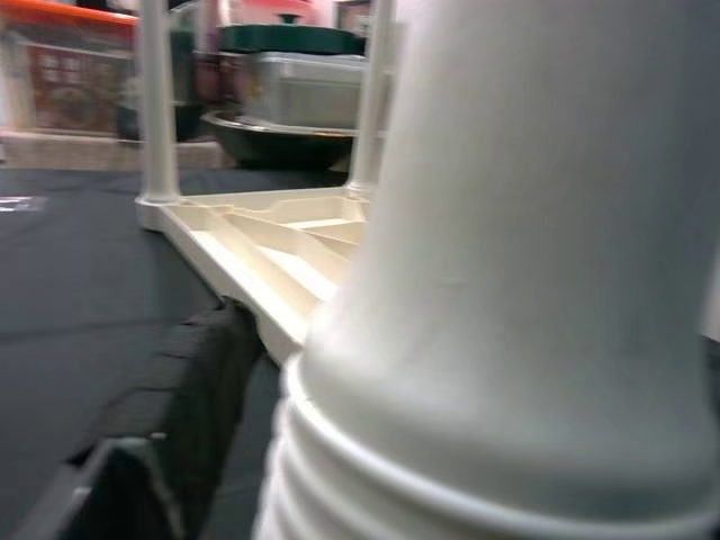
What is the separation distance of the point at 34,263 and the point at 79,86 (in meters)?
0.794

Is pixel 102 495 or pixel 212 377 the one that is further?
pixel 212 377

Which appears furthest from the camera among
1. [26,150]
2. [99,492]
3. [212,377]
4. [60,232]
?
[26,150]

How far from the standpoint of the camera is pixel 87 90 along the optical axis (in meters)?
1.075

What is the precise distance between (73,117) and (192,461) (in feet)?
4.193

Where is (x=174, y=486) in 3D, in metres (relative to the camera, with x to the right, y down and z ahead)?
(-0.028, 0.031, 0.067)

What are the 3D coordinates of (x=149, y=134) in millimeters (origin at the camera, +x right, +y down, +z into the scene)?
(-276, -179, 585)

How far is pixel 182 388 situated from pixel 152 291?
0.421m

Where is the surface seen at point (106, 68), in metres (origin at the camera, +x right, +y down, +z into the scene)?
(-0.615, -0.492, 1.082)

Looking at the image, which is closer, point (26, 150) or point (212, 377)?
point (212, 377)

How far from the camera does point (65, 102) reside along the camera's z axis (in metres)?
1.068

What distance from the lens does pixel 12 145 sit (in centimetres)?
102.2

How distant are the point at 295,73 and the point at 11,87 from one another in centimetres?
68.2

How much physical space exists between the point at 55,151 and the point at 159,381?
1.242 meters

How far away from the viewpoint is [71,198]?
67.3 centimetres

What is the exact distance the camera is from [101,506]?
0.057 m

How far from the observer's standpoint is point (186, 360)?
2.94 inches

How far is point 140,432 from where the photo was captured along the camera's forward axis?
0.203 ft

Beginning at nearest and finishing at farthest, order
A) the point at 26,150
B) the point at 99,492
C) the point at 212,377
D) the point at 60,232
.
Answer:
the point at 99,492 < the point at 212,377 < the point at 60,232 < the point at 26,150

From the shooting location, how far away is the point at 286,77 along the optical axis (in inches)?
35.68

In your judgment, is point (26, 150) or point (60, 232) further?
point (26, 150)

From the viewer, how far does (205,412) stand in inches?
3.08

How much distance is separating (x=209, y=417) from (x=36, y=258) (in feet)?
1.729
